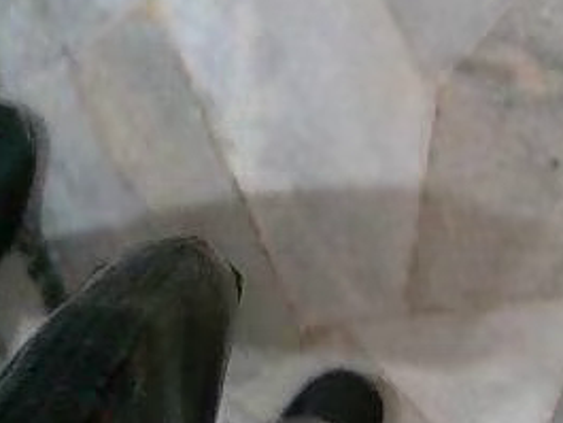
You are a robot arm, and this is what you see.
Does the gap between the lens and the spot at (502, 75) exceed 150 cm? Nope.
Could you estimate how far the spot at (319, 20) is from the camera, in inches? Approx. 25.1 in.
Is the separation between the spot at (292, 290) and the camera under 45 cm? Nope.
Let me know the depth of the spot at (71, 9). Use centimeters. Approx. 65.7 cm.
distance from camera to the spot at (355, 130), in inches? Approx. 24.8 in.
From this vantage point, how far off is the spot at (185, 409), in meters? Approx. 0.086 m.
